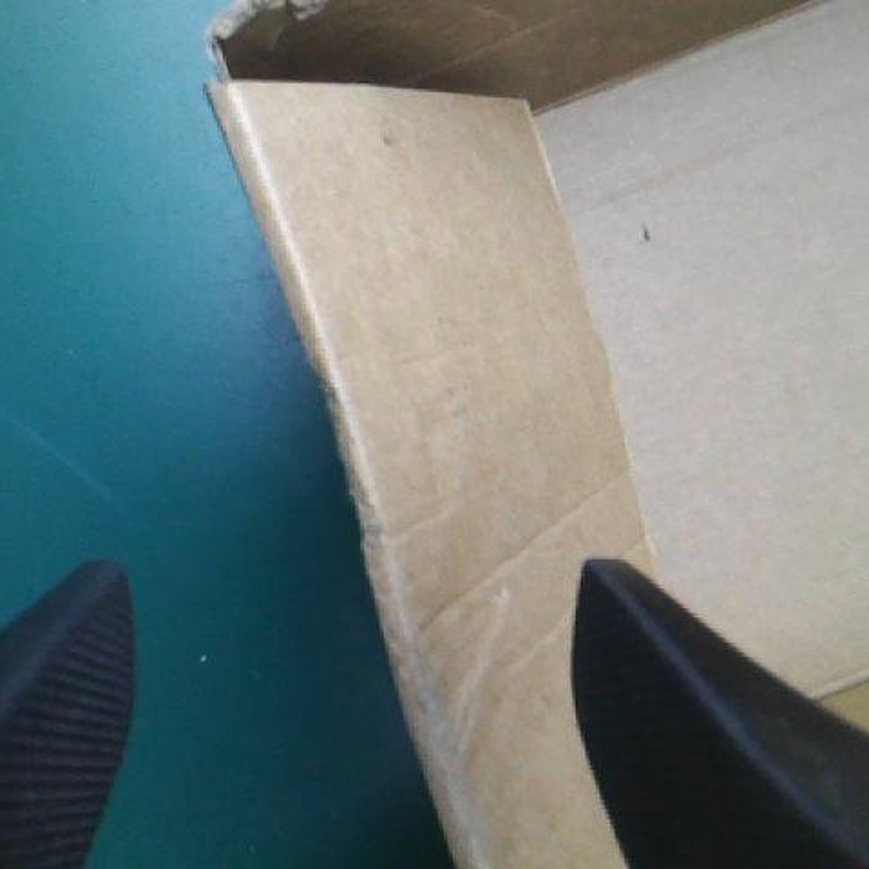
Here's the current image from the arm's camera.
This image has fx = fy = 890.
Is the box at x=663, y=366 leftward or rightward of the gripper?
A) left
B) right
B
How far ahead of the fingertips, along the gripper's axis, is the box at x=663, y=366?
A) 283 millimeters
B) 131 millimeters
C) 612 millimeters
B
